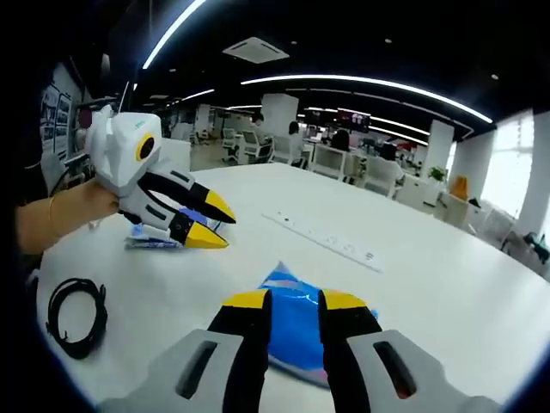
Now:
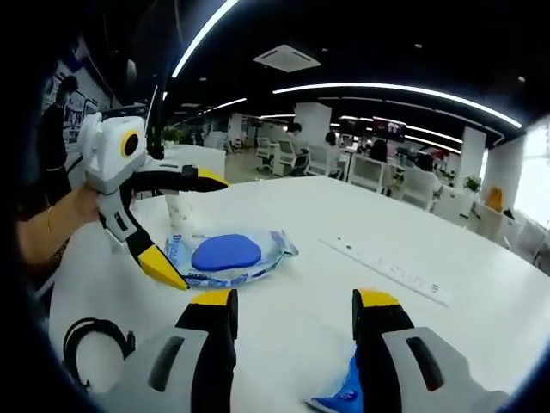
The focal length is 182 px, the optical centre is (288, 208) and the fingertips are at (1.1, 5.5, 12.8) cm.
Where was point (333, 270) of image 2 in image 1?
[268, 237]
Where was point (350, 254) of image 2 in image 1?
[285, 224]
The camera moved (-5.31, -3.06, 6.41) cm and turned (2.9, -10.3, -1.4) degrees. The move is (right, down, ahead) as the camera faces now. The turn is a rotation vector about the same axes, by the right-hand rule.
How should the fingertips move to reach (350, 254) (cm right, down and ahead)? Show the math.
Match in image 1: (285, 224)
Lens distortion: too large to triangulate
Depth ≈ 33.5 cm
Right of the camera ≈ 12.2 cm
Down from the camera ≈ 9.0 cm
Offset = (right, down, depth) - fingertips = (12.2, 9.0, 33.5) - (1.1, 5.5, 12.8) = (11.1, 3.5, 20.7) cm
Is that point where the fingertips would close? no
